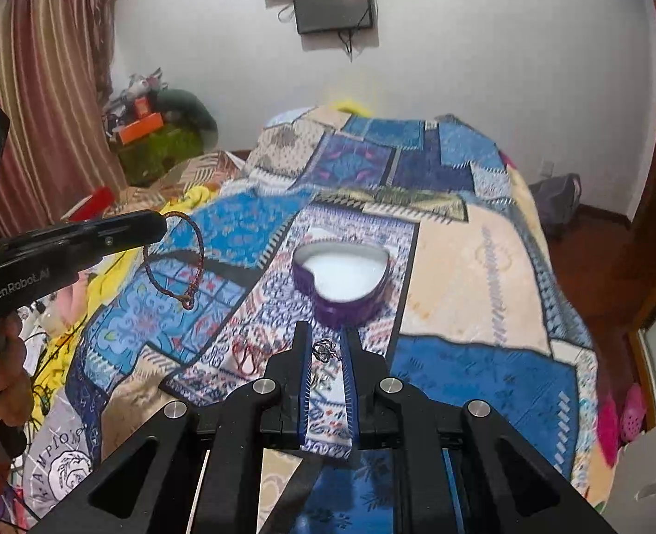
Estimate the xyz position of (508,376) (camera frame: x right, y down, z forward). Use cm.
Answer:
(15.0, 9.1, 19.0)

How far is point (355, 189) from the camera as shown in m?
0.479

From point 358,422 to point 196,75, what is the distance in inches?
81.27

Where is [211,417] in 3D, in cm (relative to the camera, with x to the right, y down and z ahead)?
(-3.2, 4.2, 6.7)

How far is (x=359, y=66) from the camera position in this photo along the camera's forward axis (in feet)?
4.053

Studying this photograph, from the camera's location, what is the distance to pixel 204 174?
1.112 metres

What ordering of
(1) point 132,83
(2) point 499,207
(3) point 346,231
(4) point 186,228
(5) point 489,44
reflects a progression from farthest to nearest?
1. (1) point 132,83
2. (5) point 489,44
3. (2) point 499,207
4. (4) point 186,228
5. (3) point 346,231

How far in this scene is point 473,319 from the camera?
10.00 inches

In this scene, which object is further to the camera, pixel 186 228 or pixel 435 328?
pixel 186 228

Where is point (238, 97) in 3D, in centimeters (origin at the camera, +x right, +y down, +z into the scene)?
(-55.2, -105.3, 149.7)

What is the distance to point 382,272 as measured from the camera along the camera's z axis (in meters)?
0.280

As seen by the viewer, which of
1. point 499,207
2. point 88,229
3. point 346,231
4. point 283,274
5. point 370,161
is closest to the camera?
point 88,229

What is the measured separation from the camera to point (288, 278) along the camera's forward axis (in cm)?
31.3

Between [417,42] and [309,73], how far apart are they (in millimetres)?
617

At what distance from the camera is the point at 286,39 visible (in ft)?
3.923

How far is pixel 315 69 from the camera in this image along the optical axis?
1298 mm

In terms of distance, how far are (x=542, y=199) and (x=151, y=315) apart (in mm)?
1586

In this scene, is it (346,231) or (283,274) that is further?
(346,231)

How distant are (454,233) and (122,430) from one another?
450mm

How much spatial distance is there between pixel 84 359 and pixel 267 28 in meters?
1.714

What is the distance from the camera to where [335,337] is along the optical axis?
24.8cm

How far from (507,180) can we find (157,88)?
1898 millimetres
